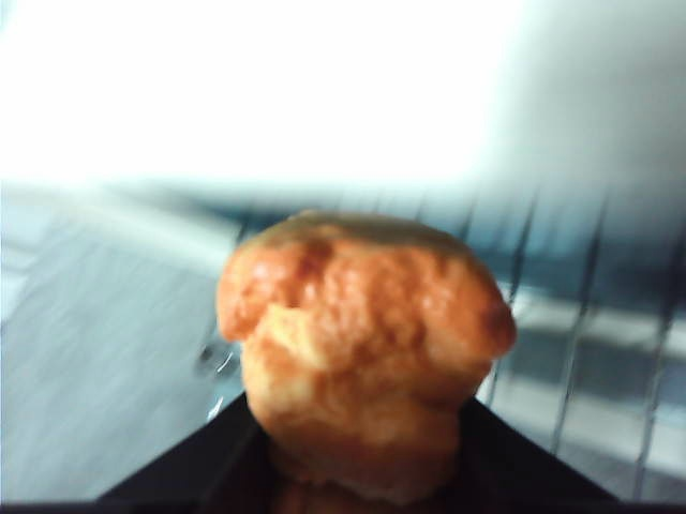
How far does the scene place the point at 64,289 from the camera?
57.1cm

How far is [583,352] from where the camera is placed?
22.3 centimetres

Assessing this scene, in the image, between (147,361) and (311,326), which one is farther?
(147,361)

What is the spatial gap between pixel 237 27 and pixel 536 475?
14.5 centimetres

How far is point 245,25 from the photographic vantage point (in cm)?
14.9

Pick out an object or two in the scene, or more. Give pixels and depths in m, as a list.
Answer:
- bread (359,343): 0.073 m

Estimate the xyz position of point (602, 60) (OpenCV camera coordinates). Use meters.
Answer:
(0.065, -0.050, 0.125)

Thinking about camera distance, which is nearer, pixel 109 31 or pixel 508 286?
pixel 109 31

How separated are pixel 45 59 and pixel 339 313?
0.511ft

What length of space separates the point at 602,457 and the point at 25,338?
2.109 ft

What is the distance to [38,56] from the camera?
16.7 cm

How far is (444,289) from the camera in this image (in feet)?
0.251

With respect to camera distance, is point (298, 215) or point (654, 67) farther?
point (654, 67)

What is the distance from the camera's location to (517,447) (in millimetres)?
79

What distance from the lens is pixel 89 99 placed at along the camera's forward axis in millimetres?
177

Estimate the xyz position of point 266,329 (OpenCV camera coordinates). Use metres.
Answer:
(-0.014, 0.012, 0.078)

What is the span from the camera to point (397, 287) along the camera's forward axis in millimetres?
76
